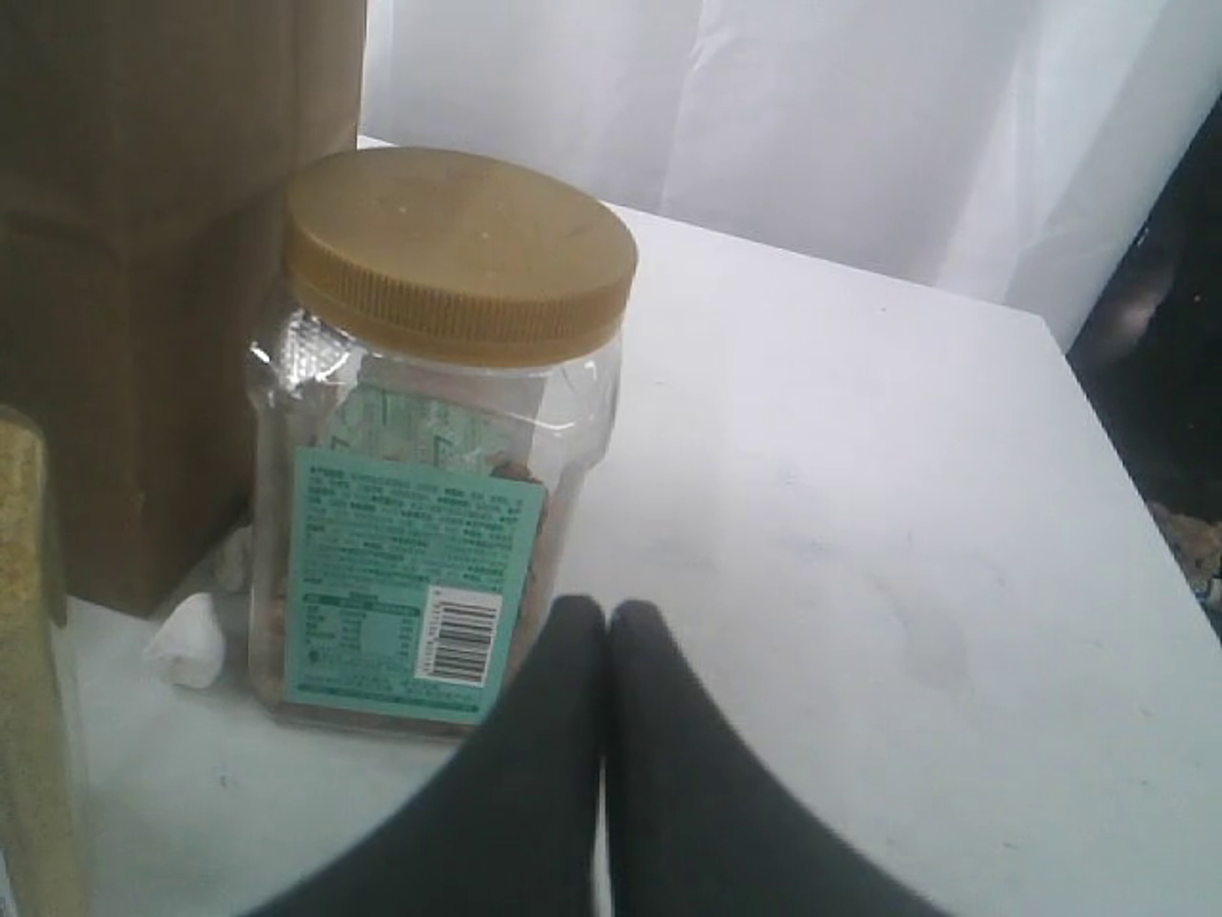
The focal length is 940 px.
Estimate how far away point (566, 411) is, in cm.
24.1
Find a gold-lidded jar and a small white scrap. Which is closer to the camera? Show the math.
Gold-lidded jar: pixel (434, 352), depth: about 22.0 cm
Small white scrap: pixel (184, 650), depth: about 29.1 cm
Compare the depths: 22.0 < 29.1
Closer: gold-lidded jar
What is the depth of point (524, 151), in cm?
76.3
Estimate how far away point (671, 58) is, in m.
0.704
